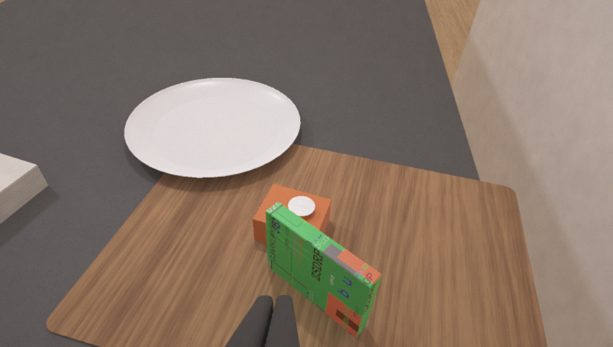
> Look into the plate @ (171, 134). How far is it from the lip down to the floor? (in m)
0.016
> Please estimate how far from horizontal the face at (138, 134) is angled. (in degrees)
26
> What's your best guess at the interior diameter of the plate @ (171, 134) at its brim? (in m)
0.232
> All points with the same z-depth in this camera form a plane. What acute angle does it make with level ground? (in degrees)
48
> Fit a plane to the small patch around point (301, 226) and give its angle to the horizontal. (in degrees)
0
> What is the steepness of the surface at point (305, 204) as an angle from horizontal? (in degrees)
0
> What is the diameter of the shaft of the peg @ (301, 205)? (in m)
0.027
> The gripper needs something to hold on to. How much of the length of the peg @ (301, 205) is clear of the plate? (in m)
0.007
